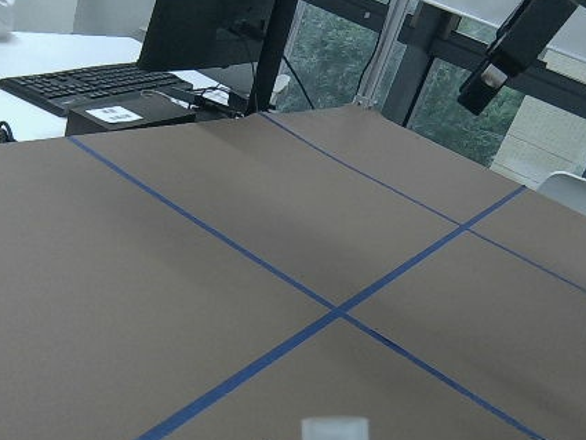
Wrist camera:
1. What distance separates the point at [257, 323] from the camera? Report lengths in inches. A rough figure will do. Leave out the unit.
22
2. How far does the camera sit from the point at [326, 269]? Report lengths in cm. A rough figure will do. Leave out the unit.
69
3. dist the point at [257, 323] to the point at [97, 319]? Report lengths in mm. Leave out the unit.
135
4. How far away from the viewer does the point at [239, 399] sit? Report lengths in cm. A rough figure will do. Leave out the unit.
46
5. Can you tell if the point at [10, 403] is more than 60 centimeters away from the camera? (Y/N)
N
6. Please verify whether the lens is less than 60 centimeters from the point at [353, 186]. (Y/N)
N
